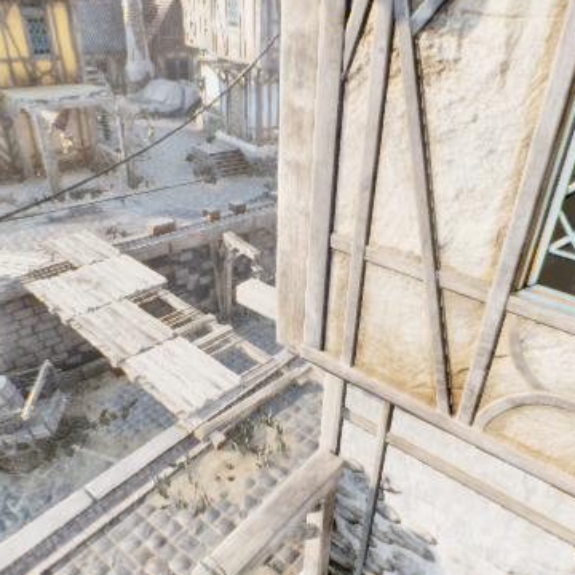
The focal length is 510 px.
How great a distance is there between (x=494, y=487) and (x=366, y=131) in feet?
8.40

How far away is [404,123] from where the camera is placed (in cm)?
277

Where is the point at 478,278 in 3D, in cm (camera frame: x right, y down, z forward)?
(106, -4, 280)

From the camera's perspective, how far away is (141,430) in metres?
13.1

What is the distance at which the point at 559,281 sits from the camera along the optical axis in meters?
2.53

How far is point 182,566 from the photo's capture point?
6524 mm

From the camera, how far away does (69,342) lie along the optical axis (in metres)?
14.4

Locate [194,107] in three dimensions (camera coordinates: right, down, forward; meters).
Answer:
(-5.40, -10.34, 30.61)

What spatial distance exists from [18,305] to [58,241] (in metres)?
2.19

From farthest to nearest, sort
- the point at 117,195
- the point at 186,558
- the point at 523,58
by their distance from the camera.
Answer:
1. the point at 117,195
2. the point at 186,558
3. the point at 523,58

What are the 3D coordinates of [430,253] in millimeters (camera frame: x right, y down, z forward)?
(818, -186, 2908)

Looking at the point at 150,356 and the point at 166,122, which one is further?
the point at 166,122

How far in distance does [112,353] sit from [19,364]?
4980mm

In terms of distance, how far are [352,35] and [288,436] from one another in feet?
22.9

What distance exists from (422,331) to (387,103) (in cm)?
136

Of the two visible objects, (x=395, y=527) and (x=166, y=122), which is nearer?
(x=395, y=527)

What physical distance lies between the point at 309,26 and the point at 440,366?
2.13m

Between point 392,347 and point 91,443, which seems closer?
point 392,347

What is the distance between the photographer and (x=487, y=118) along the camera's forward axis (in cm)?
249

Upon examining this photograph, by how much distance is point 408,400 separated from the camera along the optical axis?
11.1ft

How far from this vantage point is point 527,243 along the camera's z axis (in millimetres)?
2565

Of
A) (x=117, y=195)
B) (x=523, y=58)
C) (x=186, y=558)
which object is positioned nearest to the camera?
(x=523, y=58)

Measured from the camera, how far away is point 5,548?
21.5 ft
